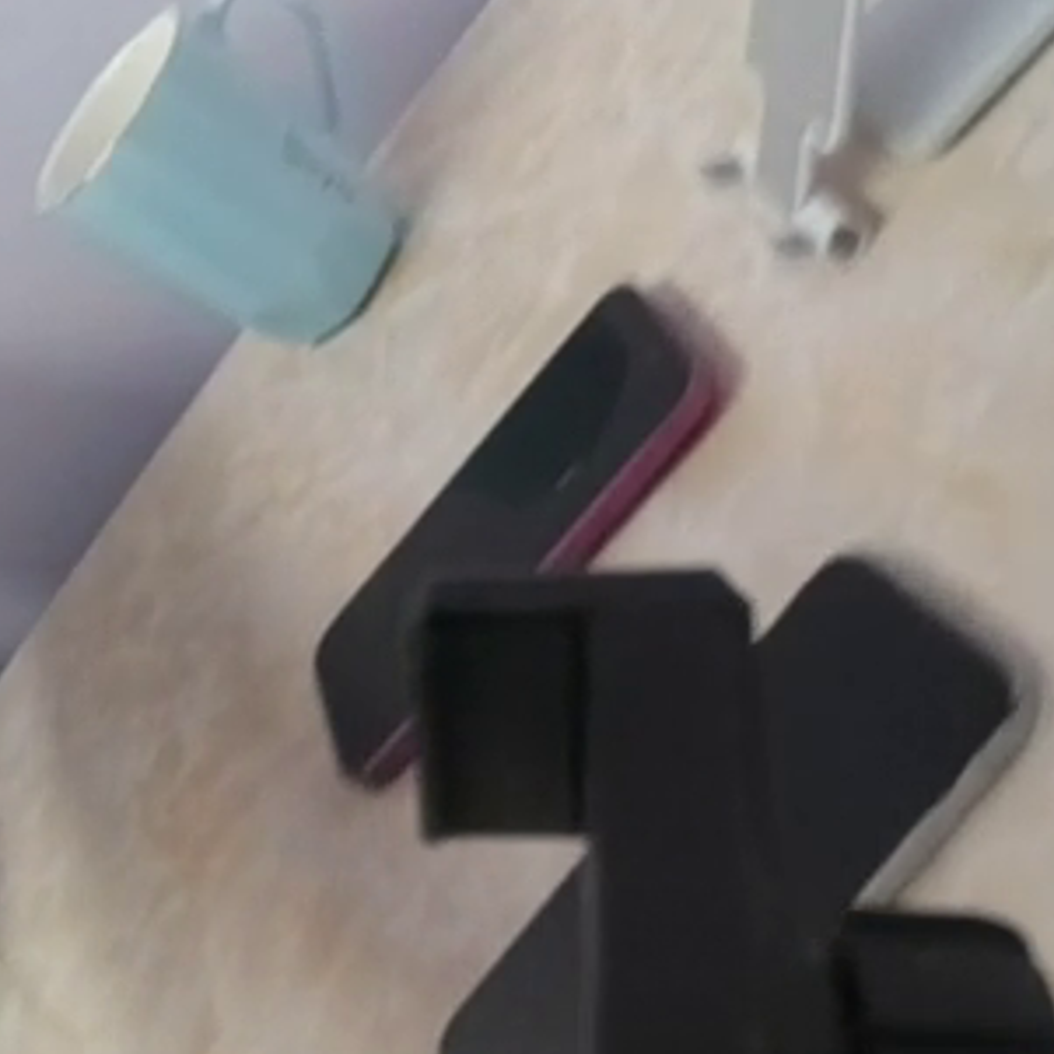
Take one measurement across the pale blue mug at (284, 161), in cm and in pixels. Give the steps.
Physical size ≈ 12.1 cm
Edges: (112, 63), (401, 229)
Size in pixels = √((401 − 112)² + (229 − 63)²) = 333 px
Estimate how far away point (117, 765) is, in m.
0.61
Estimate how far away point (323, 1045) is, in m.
0.45
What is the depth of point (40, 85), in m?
0.68
